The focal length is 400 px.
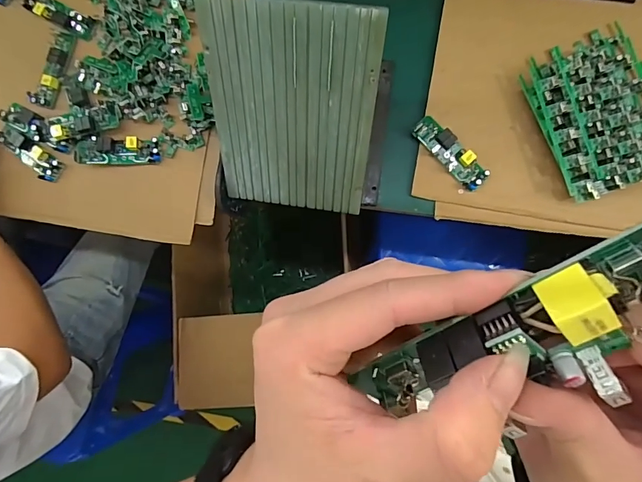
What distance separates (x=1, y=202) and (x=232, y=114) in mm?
378

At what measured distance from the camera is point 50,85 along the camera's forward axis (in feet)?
1.86

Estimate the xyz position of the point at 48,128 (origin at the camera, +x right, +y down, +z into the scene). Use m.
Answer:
(-0.378, -0.157, 0.545)

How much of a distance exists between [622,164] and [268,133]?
0.41 meters

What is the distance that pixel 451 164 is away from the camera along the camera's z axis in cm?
51.0

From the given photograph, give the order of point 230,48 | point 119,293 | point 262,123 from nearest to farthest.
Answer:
point 230,48, point 262,123, point 119,293

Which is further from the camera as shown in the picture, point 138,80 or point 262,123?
point 138,80

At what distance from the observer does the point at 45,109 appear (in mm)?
575

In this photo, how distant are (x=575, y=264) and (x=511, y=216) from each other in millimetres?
444

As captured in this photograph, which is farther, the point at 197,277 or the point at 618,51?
the point at 197,277

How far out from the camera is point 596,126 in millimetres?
462

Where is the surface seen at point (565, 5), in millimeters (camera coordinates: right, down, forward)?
(318, -307, 509)

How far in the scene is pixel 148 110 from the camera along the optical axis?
553 millimetres

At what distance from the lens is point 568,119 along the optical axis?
0.48 metres

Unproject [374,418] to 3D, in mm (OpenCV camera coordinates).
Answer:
(16, 53, 120)

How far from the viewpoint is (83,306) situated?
2.419ft

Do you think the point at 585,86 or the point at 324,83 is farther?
the point at 585,86

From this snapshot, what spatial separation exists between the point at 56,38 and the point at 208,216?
348 mm

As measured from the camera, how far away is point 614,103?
18.02 inches

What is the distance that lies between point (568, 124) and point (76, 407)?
891 millimetres

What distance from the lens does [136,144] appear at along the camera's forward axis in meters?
0.55

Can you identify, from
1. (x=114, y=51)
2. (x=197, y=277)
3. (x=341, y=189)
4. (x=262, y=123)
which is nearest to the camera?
(x=262, y=123)

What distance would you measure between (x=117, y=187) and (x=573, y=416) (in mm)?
583
